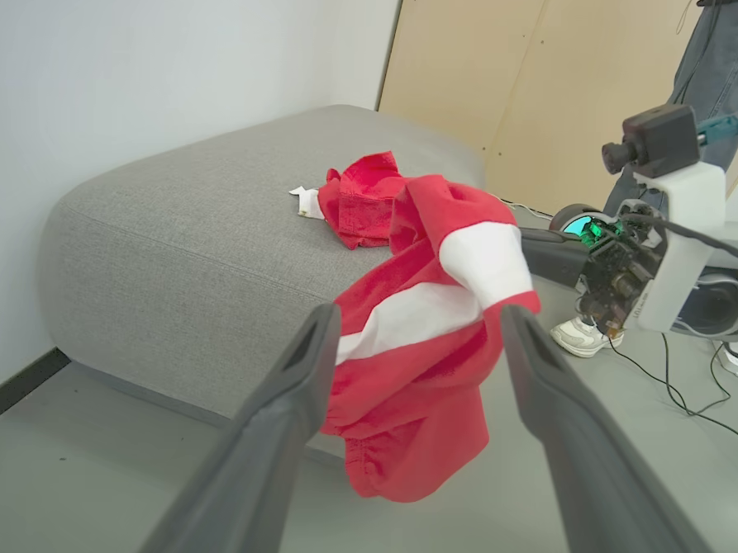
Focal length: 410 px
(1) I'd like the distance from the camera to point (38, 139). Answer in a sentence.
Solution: From where the picture was taken, point (38, 139) is about 523 mm away.
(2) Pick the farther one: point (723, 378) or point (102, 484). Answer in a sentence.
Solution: Given point (723, 378) and point (102, 484), the farther one from the lens is point (723, 378).
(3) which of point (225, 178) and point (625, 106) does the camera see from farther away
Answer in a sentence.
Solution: In this photo, of point (225, 178) and point (625, 106), the more distant one is point (625, 106).
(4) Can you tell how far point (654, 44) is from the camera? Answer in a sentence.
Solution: Point (654, 44) lies at roughly 1376 mm from the camera.
